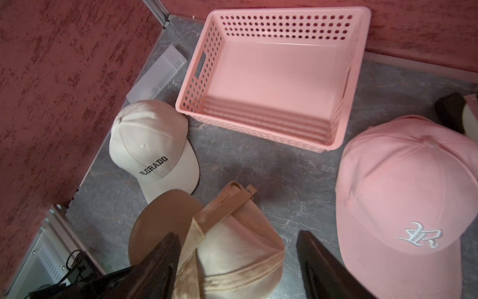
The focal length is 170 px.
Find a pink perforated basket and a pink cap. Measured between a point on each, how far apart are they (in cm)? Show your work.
Pink perforated basket: pixel (269, 84), depth ~ 40.9 cm
Pink cap: pixel (407, 186), depth ~ 21.6 cm
Gap in the image plane ~ 23.4 cm
Depth gap = 40.9 - 21.6 = 19.3 cm
Total distance = sqrt(gap in the image plane**2 + depth gap**2) = sqrt(23.4**2 + 19.3**2) = 30.3 cm
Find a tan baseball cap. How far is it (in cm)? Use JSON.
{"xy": [151, 151], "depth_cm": 37.2}
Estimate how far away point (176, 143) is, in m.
0.411
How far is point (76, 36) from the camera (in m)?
0.457
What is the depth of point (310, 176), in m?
0.343
